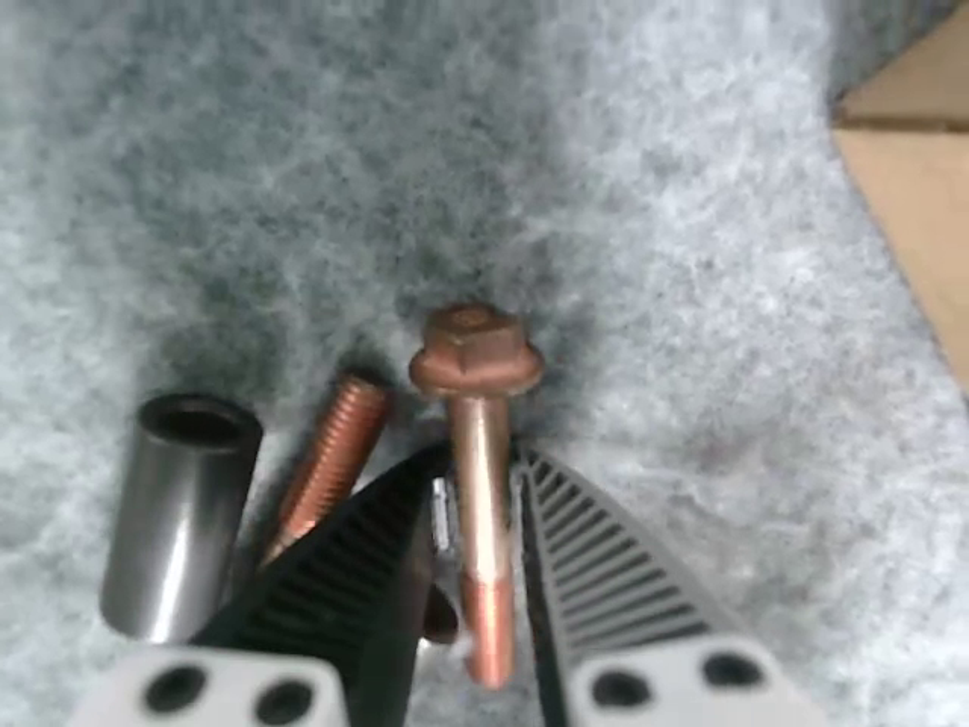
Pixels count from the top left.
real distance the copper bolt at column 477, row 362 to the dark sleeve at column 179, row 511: 4.9 centimeters
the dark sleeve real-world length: 3.8 centimeters
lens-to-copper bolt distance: 9.9 centimeters
